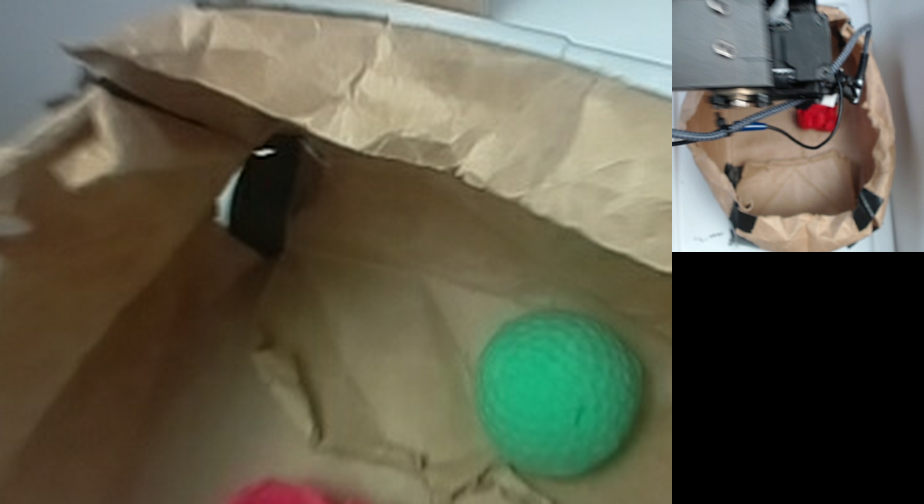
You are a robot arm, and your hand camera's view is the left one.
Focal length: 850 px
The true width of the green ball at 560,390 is 38 millimetres.
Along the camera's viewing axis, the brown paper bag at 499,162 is 120 millimetres out.
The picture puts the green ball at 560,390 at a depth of 188 millimetres.
